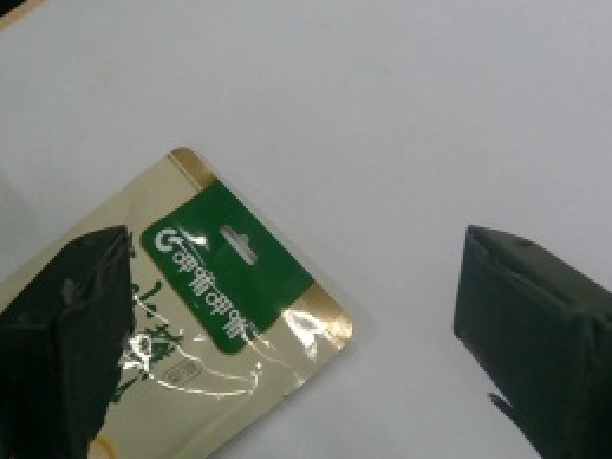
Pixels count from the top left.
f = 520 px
The spot at column 544, row 67 further away than the spot at column 362, row 450? Reply YES or NO. Answer: YES
Is the spot at column 164, row 154 further back in the scene than the spot at column 386, row 419? Reply YES or NO. Answer: YES
Is the spot at column 405, row 415 at less than 20 inches from the camera? Reply YES or NO. Answer: YES
What's the range from the camera to the spot at column 454, row 254? Answer: about 9.0 inches
Let me know the depth of the spot at column 497, row 173. Answer: about 9.6 inches
need distance the spot at column 497, row 173 to the spot at column 544, row 67 Answer: about 2.7 inches
